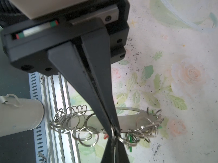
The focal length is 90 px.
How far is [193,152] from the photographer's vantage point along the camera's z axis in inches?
8.26

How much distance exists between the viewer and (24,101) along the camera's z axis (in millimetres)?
269

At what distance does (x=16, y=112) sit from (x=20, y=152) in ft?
0.51

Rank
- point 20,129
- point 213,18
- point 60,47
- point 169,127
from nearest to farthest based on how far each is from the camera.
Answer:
point 60,47
point 169,127
point 20,129
point 213,18

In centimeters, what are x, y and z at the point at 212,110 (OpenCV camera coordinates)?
(27.7, 7.3, 22.2)

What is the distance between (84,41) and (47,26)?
2.8 centimetres

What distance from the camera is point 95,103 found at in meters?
0.07

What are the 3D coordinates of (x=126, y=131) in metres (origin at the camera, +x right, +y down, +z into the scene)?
(0.017, 0.048, 0.089)

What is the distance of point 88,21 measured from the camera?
0.07 meters

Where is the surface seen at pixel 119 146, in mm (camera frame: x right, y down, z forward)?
(8, 47, 68)

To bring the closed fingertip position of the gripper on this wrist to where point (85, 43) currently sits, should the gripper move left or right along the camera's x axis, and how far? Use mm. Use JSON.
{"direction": "left", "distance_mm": 22}

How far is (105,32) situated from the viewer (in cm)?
7.0

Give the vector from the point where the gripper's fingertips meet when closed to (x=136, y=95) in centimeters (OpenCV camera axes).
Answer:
(7.7, -1.5, 17.6)

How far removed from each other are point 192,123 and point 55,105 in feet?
1.34

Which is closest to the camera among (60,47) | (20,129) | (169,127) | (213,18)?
(60,47)

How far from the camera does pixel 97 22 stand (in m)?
0.07

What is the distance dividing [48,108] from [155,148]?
0.34 metres

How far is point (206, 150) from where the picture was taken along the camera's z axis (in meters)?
0.21

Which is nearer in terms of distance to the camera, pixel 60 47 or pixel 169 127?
pixel 60 47

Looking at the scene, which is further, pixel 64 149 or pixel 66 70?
pixel 64 149

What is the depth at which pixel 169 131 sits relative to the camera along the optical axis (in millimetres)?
230

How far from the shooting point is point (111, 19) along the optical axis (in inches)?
3.37

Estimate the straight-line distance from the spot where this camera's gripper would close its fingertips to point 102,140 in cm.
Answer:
19.6

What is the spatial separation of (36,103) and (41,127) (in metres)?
0.07

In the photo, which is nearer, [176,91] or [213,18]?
[176,91]

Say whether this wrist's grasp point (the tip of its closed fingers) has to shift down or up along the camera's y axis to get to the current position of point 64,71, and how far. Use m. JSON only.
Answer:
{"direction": "up", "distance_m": 0.062}

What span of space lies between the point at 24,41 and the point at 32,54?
1.1 cm
